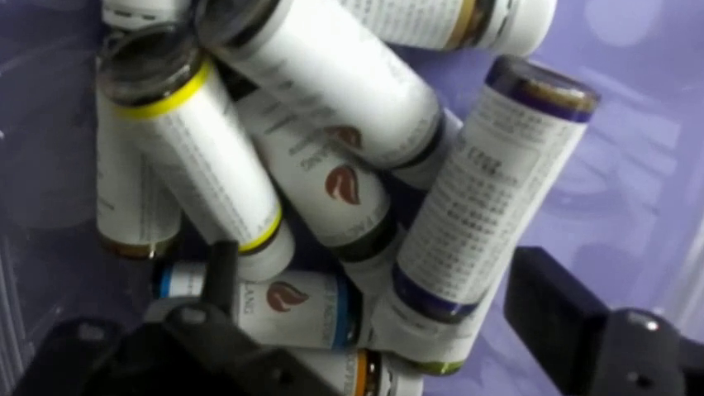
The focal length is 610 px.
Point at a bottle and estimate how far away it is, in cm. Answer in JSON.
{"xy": [281, 31], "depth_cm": 11.5}
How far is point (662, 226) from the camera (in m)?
0.186
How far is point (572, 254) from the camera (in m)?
0.191
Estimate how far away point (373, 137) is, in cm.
13.9
